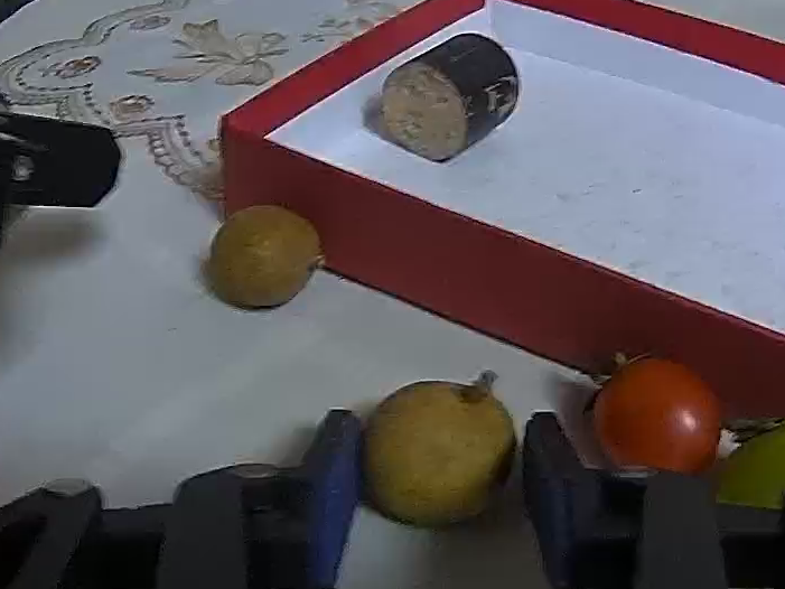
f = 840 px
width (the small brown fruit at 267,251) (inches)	1.1
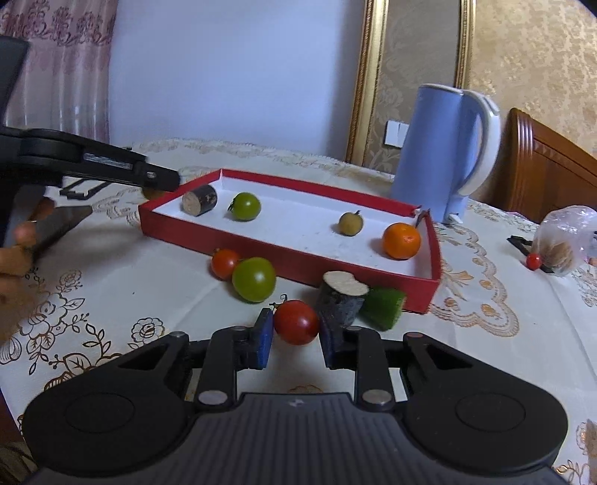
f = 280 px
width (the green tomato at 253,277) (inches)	1.3
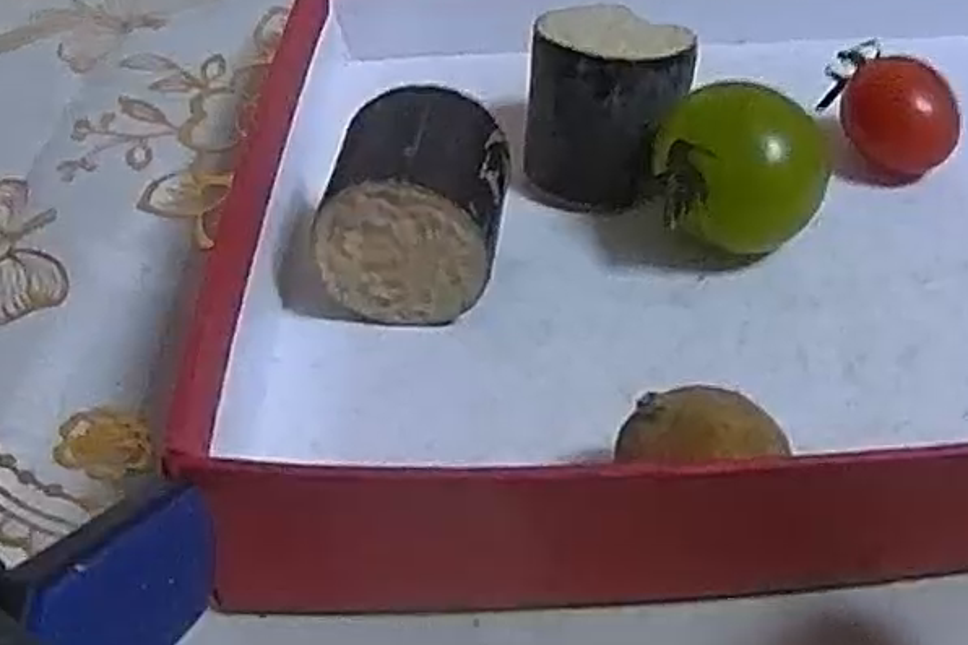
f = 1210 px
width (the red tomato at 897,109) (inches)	1.1
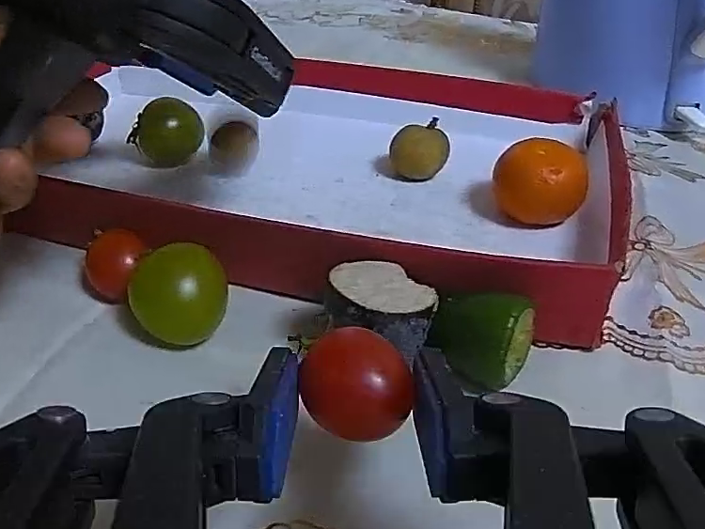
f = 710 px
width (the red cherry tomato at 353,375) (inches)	0.9
